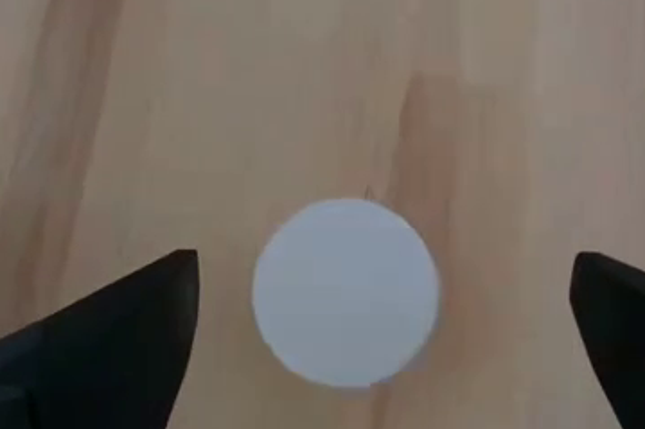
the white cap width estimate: 4 cm
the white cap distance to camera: 14 cm
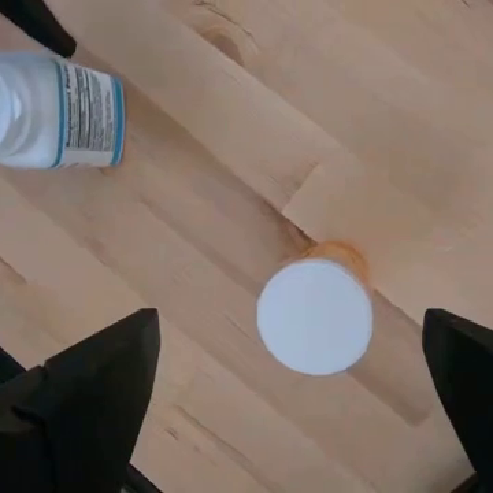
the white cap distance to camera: 17 cm
